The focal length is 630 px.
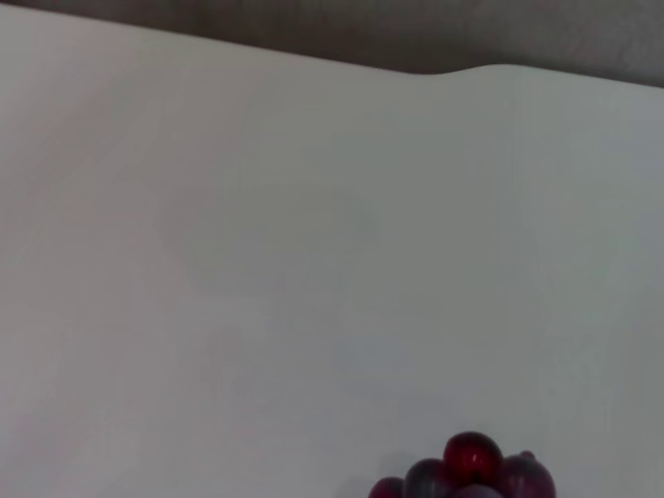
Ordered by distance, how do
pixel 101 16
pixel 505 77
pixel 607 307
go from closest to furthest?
pixel 607 307
pixel 505 77
pixel 101 16

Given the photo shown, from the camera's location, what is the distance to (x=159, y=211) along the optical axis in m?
0.315

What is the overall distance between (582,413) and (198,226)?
0.190 metres

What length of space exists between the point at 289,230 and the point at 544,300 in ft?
0.398

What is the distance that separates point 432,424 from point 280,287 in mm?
90

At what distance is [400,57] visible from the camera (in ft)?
1.331

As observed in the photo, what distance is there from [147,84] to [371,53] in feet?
0.466

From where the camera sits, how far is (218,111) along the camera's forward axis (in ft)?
1.180

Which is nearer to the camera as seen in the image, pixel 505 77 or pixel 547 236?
pixel 547 236

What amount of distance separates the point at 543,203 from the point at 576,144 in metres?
0.047

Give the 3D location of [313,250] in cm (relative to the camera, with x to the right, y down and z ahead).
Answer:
(-1.2, 0.0, 29.7)

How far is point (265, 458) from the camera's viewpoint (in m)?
0.237

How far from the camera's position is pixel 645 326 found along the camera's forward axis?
0.268 meters

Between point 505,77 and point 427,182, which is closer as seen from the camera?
point 427,182

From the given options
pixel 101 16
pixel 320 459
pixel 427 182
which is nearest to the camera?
pixel 320 459

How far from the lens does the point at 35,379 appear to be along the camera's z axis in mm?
260

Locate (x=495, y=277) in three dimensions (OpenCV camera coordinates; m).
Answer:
(0.071, 0.012, 0.285)

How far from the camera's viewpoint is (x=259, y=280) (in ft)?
0.942

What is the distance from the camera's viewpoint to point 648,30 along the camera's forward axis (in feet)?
1.126

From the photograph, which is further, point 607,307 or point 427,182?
point 427,182

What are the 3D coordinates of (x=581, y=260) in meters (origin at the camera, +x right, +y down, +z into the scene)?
(0.111, 0.005, 0.289)

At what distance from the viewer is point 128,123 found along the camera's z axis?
14.02 inches

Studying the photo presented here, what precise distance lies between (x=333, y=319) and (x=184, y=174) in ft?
0.392
